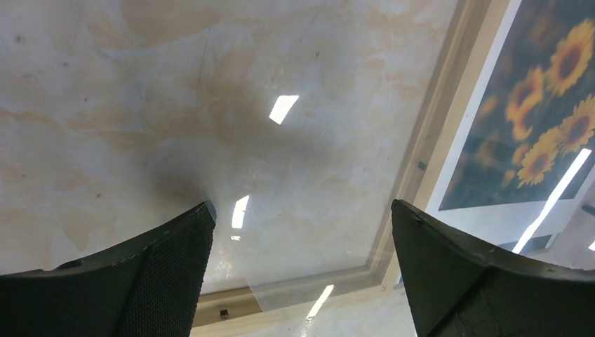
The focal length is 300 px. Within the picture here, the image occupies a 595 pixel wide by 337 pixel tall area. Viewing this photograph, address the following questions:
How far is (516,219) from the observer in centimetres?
31.5

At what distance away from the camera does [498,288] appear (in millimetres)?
69

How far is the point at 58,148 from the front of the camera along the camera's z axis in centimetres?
11.3

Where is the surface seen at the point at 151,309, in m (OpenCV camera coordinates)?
(-0.043, 0.040, 0.086)

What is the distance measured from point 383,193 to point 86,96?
170 mm

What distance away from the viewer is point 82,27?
102 mm

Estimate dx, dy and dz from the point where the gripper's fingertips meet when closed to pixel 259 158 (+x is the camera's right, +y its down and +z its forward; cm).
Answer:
(-2.1, -2.4, 0.4)

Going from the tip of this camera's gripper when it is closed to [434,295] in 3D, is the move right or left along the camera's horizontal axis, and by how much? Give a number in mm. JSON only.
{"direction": "right", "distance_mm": 44}

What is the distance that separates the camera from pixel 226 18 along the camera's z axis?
0.394 ft

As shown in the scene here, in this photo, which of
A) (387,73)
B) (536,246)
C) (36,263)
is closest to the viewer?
(36,263)

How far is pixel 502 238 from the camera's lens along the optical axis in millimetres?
318

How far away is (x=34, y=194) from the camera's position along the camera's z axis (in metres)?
0.116

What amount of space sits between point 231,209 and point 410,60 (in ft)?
0.420

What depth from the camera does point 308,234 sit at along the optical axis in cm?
19.0

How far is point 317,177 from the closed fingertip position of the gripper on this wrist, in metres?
0.030

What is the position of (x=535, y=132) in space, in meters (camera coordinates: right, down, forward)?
(0.201, -0.031, 0.259)

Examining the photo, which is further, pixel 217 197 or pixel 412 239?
pixel 217 197

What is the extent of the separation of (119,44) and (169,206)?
0.071m

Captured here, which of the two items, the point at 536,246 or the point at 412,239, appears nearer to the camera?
the point at 412,239

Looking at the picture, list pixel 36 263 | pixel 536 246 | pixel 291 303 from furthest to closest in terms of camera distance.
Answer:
pixel 536 246
pixel 291 303
pixel 36 263

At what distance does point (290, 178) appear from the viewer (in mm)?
167

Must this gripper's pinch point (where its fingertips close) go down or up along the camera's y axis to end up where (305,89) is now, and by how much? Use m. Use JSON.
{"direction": "up", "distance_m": 0.058}

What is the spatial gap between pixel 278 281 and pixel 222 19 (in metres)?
0.154

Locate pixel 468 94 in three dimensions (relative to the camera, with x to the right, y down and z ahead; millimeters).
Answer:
(103, -46, 188)

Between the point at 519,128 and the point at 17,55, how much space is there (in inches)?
12.16

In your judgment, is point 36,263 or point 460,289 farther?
point 36,263

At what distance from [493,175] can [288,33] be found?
8.65 inches
